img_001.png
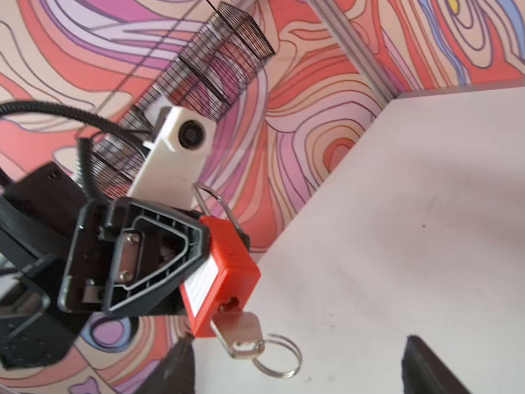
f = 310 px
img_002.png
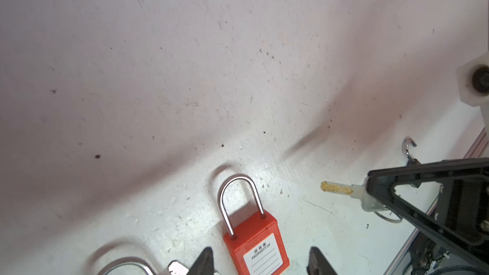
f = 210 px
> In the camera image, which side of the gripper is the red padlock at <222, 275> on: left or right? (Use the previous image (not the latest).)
Left
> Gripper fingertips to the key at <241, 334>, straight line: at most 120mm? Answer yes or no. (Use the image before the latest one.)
Yes
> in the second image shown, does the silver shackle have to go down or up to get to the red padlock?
Down
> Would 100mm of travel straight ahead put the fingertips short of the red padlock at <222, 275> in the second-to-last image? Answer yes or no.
No
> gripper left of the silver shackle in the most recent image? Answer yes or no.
No
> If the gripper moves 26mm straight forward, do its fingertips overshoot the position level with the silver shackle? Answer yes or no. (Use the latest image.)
No
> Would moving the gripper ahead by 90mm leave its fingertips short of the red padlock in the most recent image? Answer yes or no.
No
